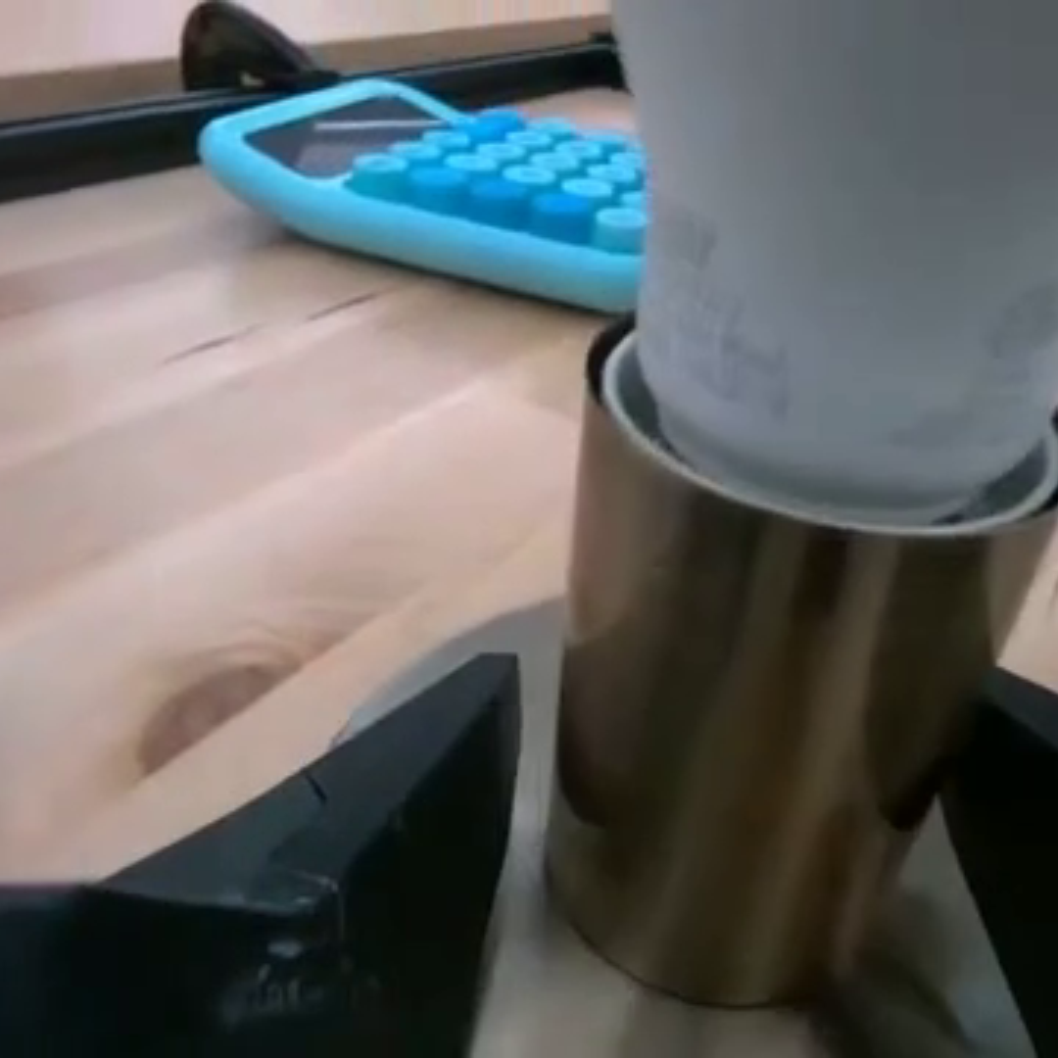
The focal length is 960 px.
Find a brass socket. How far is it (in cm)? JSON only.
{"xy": [797, 739], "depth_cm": 8.2}
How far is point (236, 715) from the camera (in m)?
0.141
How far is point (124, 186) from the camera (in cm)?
32.1
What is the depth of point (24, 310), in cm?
24.2
